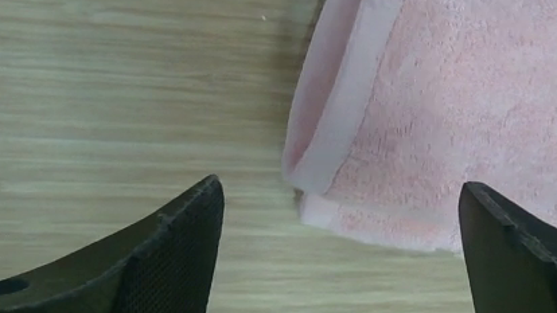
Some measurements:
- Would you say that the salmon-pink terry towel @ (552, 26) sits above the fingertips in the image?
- Yes.
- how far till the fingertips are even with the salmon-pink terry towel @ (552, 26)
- Around 3in forward.
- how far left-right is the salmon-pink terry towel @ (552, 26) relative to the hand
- My estimate is 3in right.
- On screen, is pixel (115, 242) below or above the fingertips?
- In the image, pixel (115, 242) is below the fingertips.
